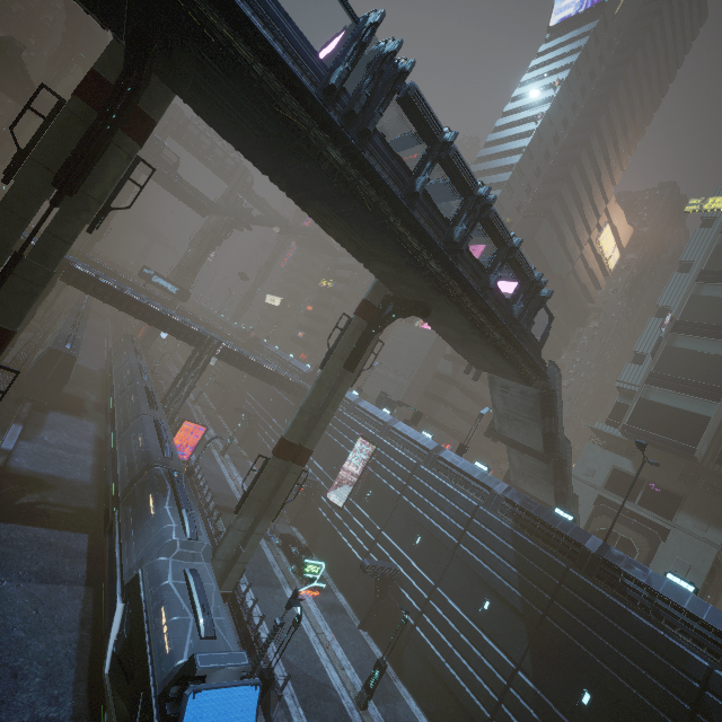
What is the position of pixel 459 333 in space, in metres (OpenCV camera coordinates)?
(5.60, -1.57, 20.47)

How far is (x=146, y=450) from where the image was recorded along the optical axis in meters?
23.7

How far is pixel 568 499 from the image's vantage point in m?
28.6

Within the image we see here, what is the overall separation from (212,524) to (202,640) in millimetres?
14851

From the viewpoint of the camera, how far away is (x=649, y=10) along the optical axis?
54875 mm

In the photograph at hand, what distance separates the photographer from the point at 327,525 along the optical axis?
32781 millimetres

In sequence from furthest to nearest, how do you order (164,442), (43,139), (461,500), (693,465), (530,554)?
1. (693,465)
2. (461,500)
3. (164,442)
4. (530,554)
5. (43,139)

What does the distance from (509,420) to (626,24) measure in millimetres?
70494

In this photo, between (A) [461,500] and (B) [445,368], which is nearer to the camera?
(A) [461,500]

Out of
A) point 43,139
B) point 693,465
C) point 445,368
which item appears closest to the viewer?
point 43,139

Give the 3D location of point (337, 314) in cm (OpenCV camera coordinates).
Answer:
(-452, -915, 7056)

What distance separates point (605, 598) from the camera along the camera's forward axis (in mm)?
18188

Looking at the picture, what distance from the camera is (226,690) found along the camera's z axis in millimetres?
10914

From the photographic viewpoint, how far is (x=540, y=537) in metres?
21.7

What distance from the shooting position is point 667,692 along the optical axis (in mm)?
15555

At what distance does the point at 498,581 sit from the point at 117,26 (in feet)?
98.4

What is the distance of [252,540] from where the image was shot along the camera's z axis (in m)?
20.2

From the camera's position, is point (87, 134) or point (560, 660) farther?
point (560, 660)

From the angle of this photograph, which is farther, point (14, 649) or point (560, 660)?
point (560, 660)

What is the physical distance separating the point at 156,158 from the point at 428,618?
230 ft

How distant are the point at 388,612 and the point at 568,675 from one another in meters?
11.5

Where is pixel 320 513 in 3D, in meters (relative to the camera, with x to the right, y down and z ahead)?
(-3.77, 14.38, 33.97)

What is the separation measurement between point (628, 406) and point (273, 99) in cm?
4403
